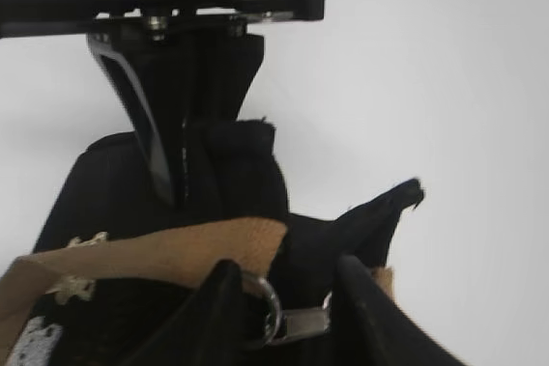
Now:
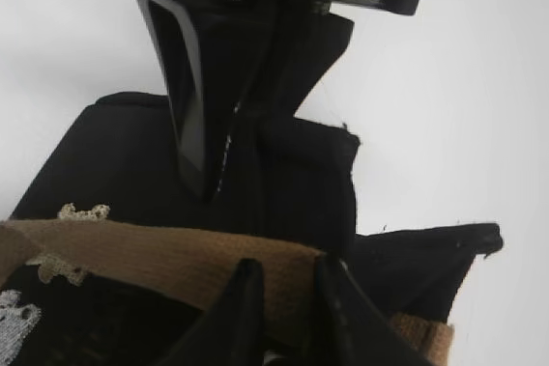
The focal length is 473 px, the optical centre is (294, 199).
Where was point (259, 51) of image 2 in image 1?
[189, 76]
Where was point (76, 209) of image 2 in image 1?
[81, 240]
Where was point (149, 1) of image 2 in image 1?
[101, 55]
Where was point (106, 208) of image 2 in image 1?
[105, 233]
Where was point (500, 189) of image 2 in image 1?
[477, 163]
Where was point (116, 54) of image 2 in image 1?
[98, 107]
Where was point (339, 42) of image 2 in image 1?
[256, 55]
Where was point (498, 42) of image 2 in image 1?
[447, 30]
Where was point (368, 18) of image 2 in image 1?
[319, 33]
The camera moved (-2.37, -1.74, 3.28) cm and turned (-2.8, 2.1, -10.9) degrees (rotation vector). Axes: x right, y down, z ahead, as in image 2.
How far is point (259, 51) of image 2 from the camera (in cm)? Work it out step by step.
Same point in image 1: (189, 76)
Lens distortion: small
Without the rotation = (189, 76) rotated by (2.8, -2.1, 10.9) degrees = (197, 30)
Shift in x = 197 - 259 = -62 px
Pixels from centre = 197 - 294 = -97 px
Depth = (focal length * move right - pixels from centre * move ahead) / shift = (473 * (-2.37) - (-97) * 3.28) / (-62) = (-1121.01 - (-318.16)) / (-62) = -802.85 / (-62) = 12.9 cm
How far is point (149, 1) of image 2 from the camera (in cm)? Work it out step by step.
Same point in image 1: (101, 55)
Lens distortion: small
Without the rotation = (101, 55) rotated by (2.8, -2.1, 10.9) degrees = (111, -10)
Shift in x = 111 - 149 = -38 px
Pixels from centre = 111 - 294 = -183 px
Depth = (focal length * move right - pixels from centre * move ahead) / shift = (473 * (-2.37) - (-183) * 3.28) / (-38) = (-1121.01 - (-600.24)) / (-38) = -520.77 / (-38) = 13.7 cm
